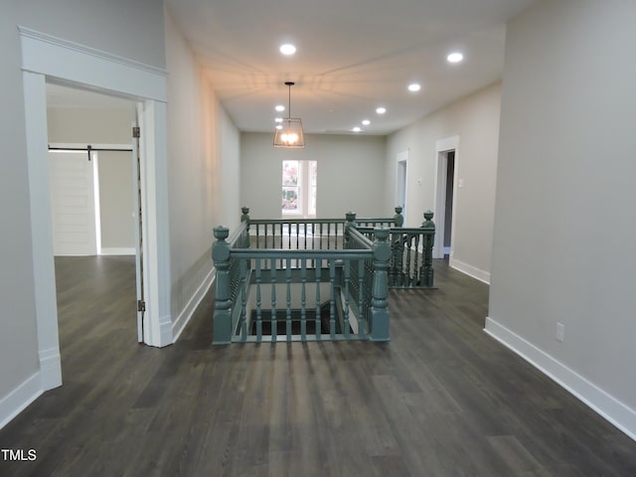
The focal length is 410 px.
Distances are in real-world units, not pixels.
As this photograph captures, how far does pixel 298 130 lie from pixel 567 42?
150 inches

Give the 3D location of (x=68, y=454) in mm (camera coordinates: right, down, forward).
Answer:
(-1236, 1069, 2004)

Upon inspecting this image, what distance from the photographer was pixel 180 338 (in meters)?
3.62

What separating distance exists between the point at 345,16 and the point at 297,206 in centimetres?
1034

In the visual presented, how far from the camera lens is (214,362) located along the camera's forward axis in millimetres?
3113

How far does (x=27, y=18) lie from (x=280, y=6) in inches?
70.7

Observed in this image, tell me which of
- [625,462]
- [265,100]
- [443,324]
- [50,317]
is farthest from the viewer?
[265,100]

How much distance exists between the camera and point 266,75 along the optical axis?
535 cm

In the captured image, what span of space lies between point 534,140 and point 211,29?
3.01 metres

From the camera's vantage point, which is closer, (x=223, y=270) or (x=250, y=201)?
(x=223, y=270)

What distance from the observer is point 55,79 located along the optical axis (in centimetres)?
253

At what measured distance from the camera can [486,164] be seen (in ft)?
19.3

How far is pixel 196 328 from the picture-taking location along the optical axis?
3904 mm

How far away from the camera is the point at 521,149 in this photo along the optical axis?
330cm

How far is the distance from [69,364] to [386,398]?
2.34m

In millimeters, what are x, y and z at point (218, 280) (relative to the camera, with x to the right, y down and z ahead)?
(-846, 358, 3436)

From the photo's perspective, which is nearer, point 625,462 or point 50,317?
point 625,462

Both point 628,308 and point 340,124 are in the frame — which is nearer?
point 628,308

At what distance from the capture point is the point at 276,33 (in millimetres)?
3885

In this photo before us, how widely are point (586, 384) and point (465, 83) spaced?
14.5ft

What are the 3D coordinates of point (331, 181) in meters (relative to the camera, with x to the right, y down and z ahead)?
(0.38, -1.62, 11.48)

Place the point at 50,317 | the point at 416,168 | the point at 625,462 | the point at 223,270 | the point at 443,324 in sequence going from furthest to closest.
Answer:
the point at 416,168
the point at 443,324
the point at 223,270
the point at 50,317
the point at 625,462

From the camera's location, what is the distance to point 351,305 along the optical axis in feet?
14.9
